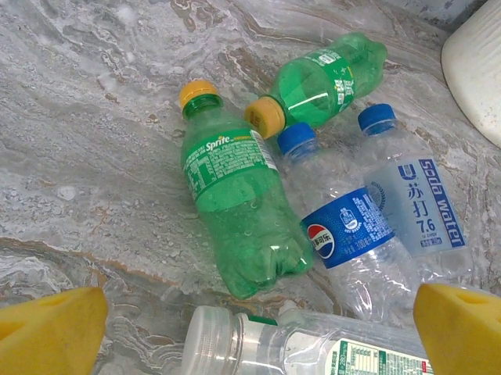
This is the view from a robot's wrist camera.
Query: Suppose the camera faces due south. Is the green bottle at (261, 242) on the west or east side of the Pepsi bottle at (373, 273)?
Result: East
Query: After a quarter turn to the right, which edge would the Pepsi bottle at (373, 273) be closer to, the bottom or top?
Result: Bottom
